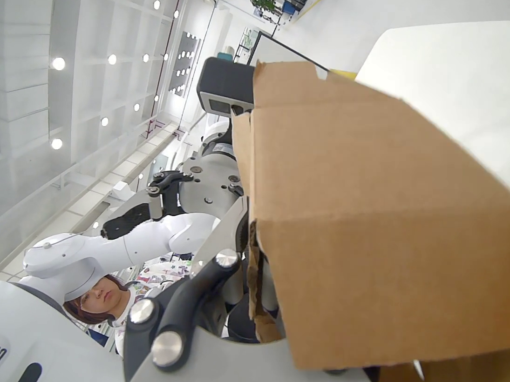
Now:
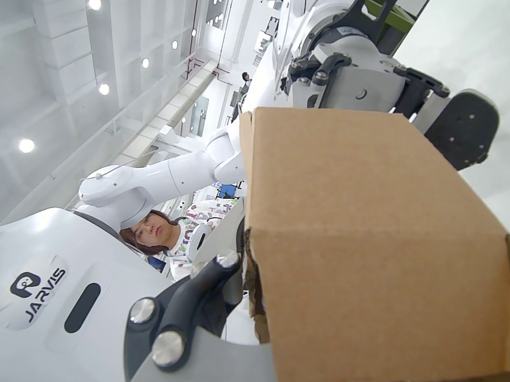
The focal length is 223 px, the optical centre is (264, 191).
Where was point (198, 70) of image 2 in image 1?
[159, 130]
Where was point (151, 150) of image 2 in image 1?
[102, 206]
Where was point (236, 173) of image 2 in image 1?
[189, 243]
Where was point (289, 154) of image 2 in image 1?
moved
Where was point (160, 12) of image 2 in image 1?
[125, 77]
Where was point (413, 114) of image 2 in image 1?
hidden
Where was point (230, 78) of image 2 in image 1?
[190, 139]
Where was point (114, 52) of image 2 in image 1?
[73, 110]
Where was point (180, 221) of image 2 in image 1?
[131, 286]
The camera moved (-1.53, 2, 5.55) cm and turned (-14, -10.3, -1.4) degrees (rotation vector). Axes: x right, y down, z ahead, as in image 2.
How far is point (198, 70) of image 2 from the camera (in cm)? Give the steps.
Same point in image 1: (159, 130)
Lens distortion: small
With the camera's turn undone = (159, 130) rotated by (14, 10.3, 1.4) degrees = (199, 70)
Shift in x = 199 - 198 = 1 px, too small to triangulate
Depth by eye ~ 578.4 cm
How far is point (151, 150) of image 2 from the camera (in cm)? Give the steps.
Same point in image 1: (102, 206)
Lens distortion: too large to triangulate
Depth by eye ~ 522.3 cm
